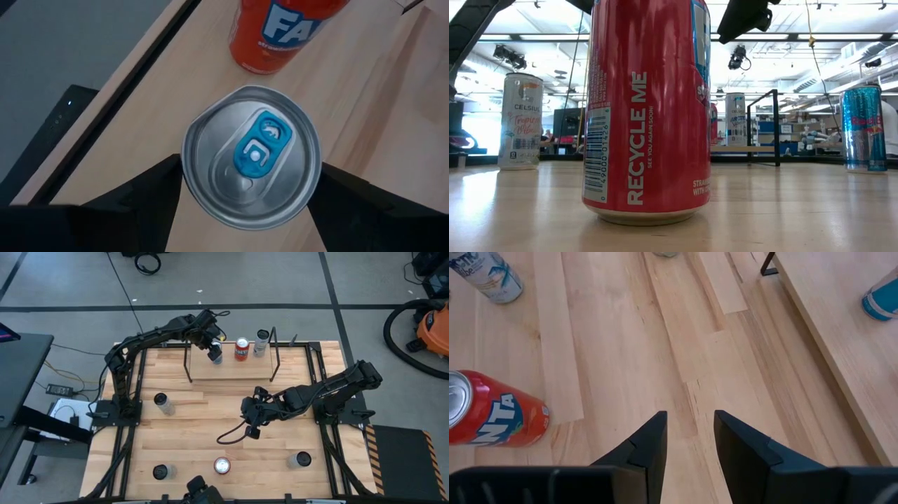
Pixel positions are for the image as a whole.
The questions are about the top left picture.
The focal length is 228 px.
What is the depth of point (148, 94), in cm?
20.9
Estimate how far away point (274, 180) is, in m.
0.083
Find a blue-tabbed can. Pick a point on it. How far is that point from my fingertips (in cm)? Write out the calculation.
Where the fingertips would meet: at (247, 167), depth ≈ 11.0 cm
Blue-tabbed can: at (250, 166), depth ≈ 8.1 cm
Forward = object depth - fingertip depth = 8.1 - 11.0 = -2.9 cm
Right of the fingertips ≈ -0.1 cm
Down from the fingertips ≈ -0.6 cm
Distance = √(forward² + right² + down²) = √((-2.9)² + (-0.1)² + (-0.6)²) = 3.0 cm
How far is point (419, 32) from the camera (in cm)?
32.0
